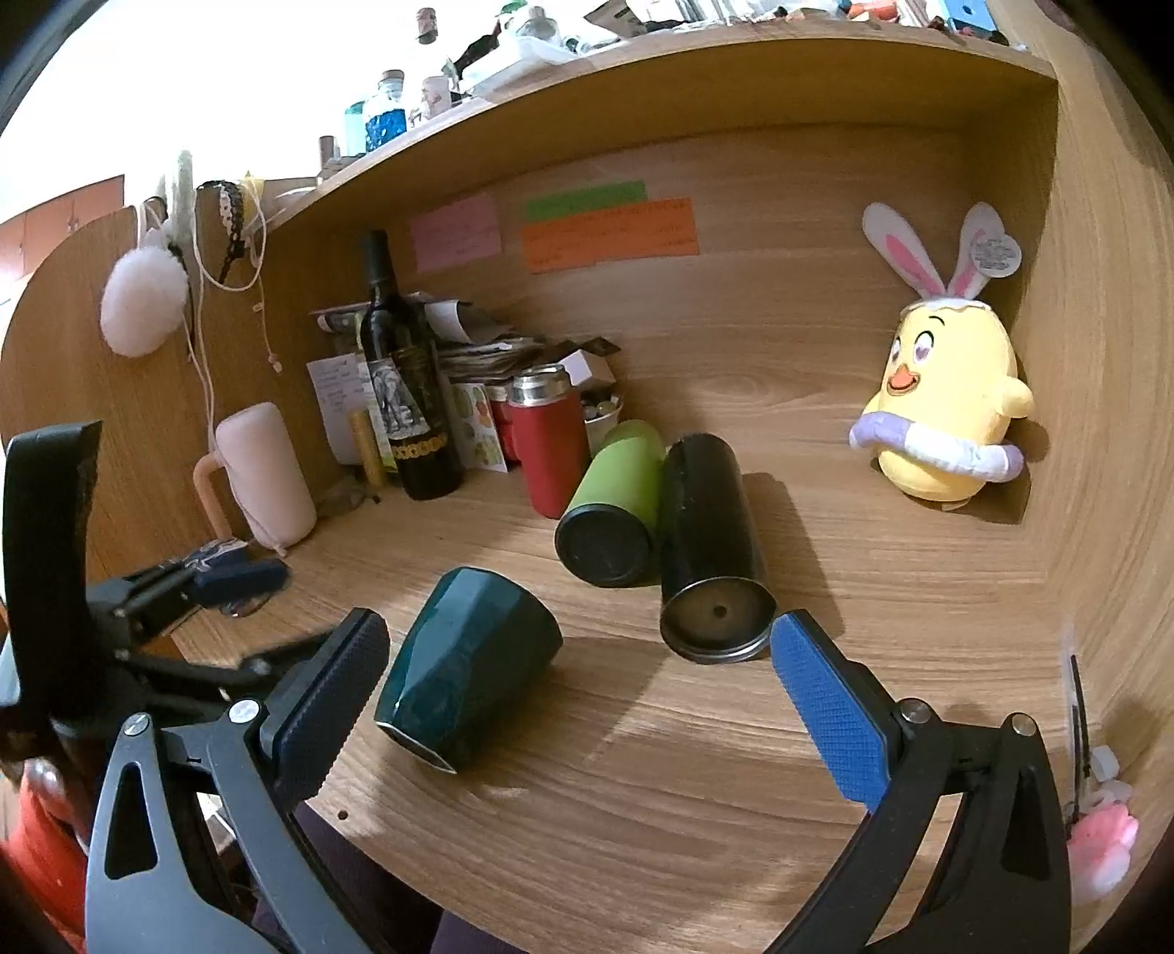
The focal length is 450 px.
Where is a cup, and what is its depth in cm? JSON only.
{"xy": [483, 637], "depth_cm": 19.6}
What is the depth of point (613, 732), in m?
0.203
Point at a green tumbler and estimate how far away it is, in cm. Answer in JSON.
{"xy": [605, 538], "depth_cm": 29.1}
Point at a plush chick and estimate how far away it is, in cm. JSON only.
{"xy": [952, 365], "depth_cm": 24.7}
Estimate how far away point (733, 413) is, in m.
0.493
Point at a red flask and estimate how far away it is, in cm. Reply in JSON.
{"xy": [544, 402], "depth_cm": 35.7}
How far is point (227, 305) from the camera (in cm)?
37.9
